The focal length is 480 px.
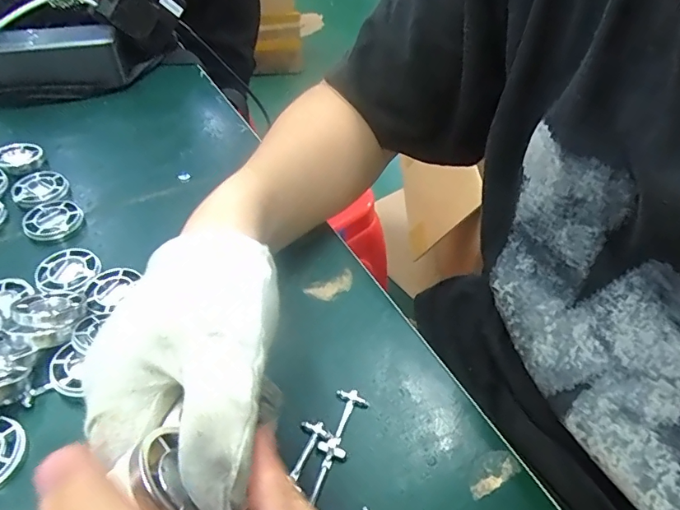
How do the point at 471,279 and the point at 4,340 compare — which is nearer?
the point at 4,340

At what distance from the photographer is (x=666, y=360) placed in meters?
0.276

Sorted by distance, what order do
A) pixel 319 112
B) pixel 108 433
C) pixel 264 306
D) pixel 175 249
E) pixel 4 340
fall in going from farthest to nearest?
pixel 319 112, pixel 4 340, pixel 175 249, pixel 264 306, pixel 108 433

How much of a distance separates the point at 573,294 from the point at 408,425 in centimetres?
14.3

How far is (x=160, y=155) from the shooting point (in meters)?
0.437

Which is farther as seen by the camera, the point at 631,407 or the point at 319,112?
the point at 319,112

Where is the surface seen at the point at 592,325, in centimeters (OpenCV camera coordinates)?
(16.2, 4.5, 30.8)

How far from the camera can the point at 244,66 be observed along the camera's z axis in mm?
1033

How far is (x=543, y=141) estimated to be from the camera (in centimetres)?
27.6

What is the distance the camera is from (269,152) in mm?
309

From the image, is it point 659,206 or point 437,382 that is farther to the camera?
point 437,382

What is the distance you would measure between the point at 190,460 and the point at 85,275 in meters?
0.216

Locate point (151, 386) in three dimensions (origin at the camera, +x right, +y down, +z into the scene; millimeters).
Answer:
(-66, 46, 168)

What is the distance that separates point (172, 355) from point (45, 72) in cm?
45.0

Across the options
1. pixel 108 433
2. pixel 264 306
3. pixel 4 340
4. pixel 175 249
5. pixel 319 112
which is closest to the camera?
pixel 108 433

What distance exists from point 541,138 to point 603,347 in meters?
0.137

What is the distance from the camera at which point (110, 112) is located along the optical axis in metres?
0.492

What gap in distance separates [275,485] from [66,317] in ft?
0.618

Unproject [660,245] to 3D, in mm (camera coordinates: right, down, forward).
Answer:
(163, -5, 244)

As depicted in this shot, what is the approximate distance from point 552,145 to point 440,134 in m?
0.121

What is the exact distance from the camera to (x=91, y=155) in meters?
0.442

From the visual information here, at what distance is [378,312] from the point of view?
31.6cm

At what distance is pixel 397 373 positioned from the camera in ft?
0.934
